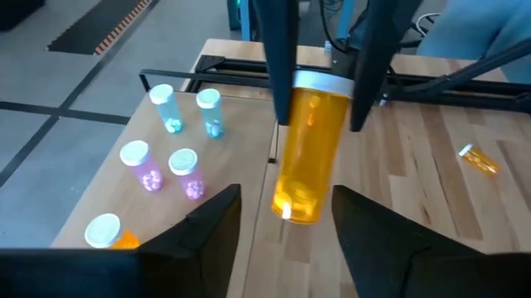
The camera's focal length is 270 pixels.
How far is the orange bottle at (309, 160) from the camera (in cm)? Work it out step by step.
Physical size: about 6.6 cm
Endpoints: (298, 223), (325, 74)
Size in pixels = sqrt((325 - 298)^2 + (223 - 74)^2) = 151 px
Depth = focal length * physical size / size in pixels = 270 * 6.6 / 151 = 11.8 cm
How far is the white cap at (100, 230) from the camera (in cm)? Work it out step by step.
Physical size: about 2.7 cm
Endpoints: (85, 230), (120, 230)
Size in pixels = 120 - 85 = 35 px
Depth = focal length * physical size / size in pixels = 270 * 2.7 / 35 = 20.8 cm
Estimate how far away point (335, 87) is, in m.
0.11
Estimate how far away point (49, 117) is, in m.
1.70
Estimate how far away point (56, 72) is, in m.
1.97
